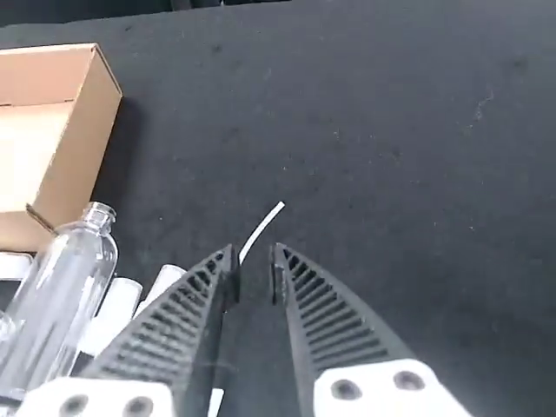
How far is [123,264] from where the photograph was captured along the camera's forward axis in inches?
9.23

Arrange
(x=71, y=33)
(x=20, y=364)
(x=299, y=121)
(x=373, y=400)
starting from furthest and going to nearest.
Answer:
(x=71, y=33)
(x=299, y=121)
(x=20, y=364)
(x=373, y=400)

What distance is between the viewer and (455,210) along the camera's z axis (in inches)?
9.06

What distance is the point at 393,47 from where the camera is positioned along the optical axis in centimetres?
31.1

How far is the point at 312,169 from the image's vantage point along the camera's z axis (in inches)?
10.11

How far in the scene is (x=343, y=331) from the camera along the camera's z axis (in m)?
0.095

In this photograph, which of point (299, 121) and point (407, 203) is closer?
point (407, 203)

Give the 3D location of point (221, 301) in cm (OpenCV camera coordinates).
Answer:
(-1.5, 2.8, 11.5)

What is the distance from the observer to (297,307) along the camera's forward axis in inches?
4.13

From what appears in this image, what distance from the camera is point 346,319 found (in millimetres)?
98

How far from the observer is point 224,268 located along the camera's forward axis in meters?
0.121

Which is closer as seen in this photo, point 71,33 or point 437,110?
point 437,110

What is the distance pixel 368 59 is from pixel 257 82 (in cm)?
8.8

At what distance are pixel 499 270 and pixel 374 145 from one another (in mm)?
105

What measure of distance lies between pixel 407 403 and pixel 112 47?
36.4 centimetres

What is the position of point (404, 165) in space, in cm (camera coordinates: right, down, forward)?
(8.4, -2.5, 25.1)

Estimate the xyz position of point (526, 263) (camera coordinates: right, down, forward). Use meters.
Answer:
(0.134, 0.032, 0.209)

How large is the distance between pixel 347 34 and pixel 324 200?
0.162 m

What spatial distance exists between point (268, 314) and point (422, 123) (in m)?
0.163

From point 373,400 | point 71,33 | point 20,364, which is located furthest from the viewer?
point 71,33

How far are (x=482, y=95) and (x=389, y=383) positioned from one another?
0.844ft

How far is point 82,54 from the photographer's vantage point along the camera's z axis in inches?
10.64

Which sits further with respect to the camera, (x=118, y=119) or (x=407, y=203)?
(x=118, y=119)
